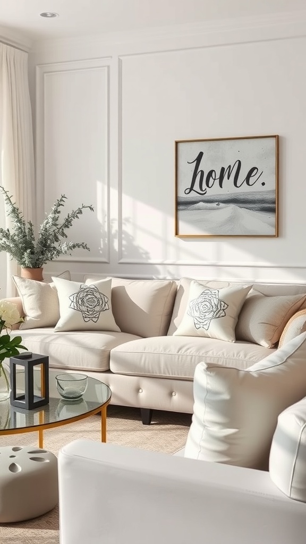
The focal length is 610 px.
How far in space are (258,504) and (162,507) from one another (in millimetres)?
242

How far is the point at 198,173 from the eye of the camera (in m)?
4.71

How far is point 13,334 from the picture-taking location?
13.5 feet

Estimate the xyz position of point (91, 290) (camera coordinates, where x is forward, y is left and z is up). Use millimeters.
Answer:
(4266, 429, -128)

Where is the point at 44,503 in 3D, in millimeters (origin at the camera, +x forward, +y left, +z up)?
(2494, 442, -946)

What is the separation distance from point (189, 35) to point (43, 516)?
12.0 ft

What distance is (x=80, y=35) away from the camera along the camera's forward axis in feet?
16.5

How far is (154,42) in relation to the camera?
483 cm

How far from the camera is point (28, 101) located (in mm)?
5238

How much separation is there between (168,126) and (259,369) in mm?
3515

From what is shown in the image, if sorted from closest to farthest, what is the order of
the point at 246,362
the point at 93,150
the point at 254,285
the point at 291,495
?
1. the point at 291,495
2. the point at 246,362
3. the point at 254,285
4. the point at 93,150

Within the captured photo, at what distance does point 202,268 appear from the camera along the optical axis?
15.6ft

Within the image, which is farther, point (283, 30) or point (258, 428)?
point (283, 30)

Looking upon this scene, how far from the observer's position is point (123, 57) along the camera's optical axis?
16.3 feet

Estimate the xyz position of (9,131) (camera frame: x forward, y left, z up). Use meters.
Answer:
(5.04, 1.19, 1.16)

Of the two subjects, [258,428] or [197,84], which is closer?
[258,428]

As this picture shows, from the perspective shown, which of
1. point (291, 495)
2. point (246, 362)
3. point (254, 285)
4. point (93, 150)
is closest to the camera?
point (291, 495)

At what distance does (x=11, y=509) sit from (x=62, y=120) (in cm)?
358

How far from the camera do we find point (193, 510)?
1409 mm

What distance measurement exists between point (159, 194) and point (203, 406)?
3.50 meters

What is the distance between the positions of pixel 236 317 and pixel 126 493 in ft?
8.23

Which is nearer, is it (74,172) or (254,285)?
(254,285)

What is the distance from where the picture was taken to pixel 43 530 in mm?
2402
